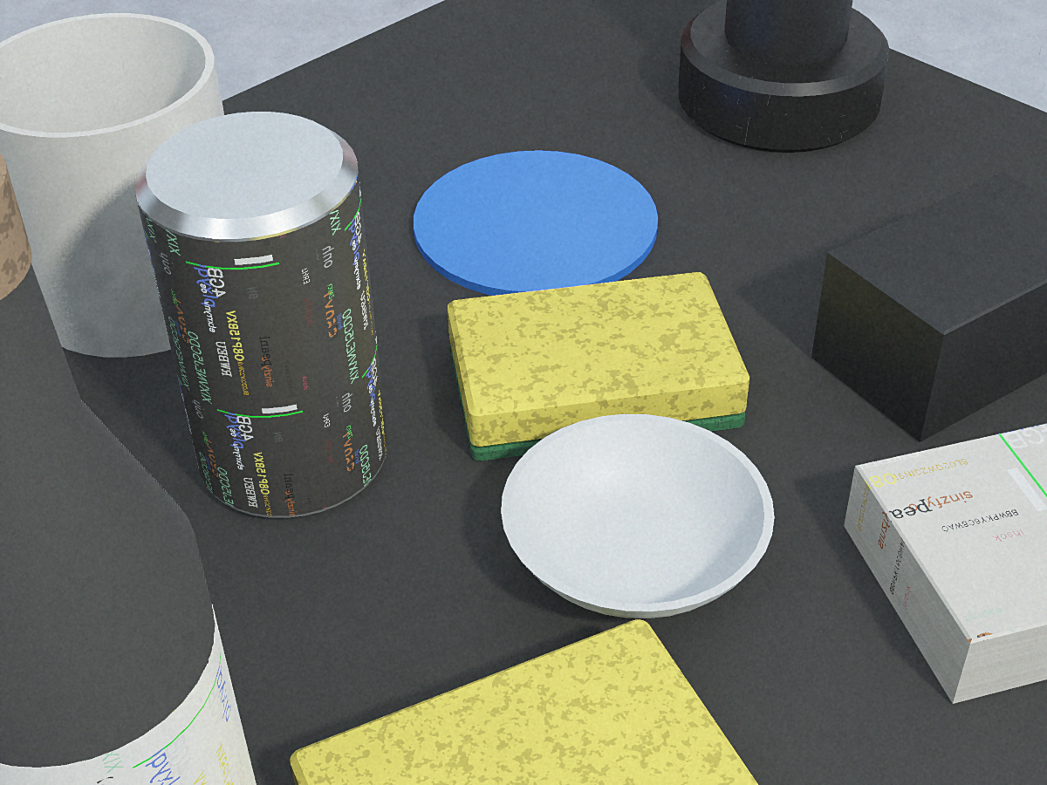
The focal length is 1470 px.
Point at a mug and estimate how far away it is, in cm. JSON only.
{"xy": [99, 165], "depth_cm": 50.3}
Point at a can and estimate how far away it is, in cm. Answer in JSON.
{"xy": [268, 309], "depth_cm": 43.1}
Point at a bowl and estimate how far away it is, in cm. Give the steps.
Location: (637, 515)
Edges: (502, 516), (773, 516)
Span in the image = 773 - 502 = 271 px
True span ≈ 8.5 cm
Distance = focal length * true span / span in the image = 1470 * 8.5 / 271 = 46.1 cm
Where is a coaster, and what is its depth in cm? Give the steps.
Location: (535, 222)
Edges: (414, 234), (655, 206)
Span in the image = sqrt((655 - 414)^2 + (234 - 206)^2) = 243 px
True span ≈ 10.2 cm
Distance = focal length * true span / span in the image = 1470 * 10.2 / 243 = 61.7 cm
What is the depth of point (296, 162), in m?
0.43
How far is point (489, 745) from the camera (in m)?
0.40
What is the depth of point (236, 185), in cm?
42.6
